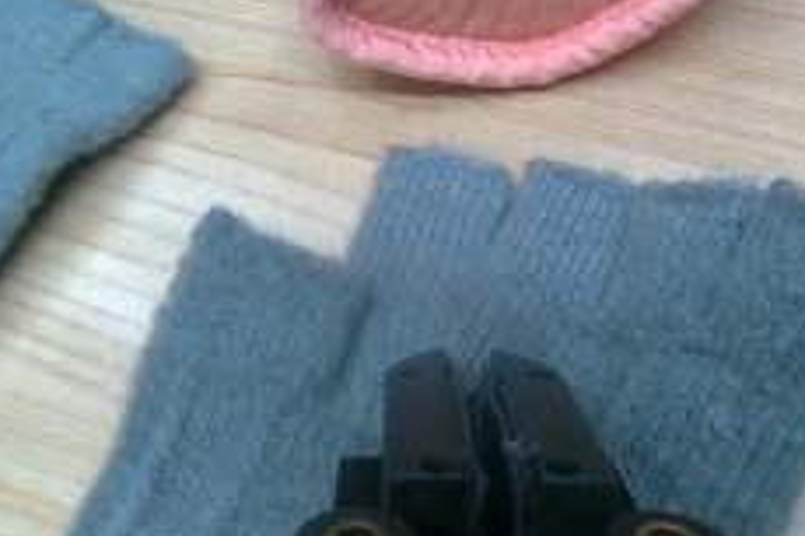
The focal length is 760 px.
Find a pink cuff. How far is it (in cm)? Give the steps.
Location: (467, 26)
Opposite edges: (309, 26), (663, 26)
Size in pixels = 663 - 309 = 354 px
True size ≈ 6.8 cm
Depth = focal length · true size / size in pixels = 760 · 6.8 / 354 = 14.6 cm
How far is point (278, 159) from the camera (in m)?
0.155
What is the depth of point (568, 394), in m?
0.087
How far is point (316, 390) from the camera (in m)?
0.100
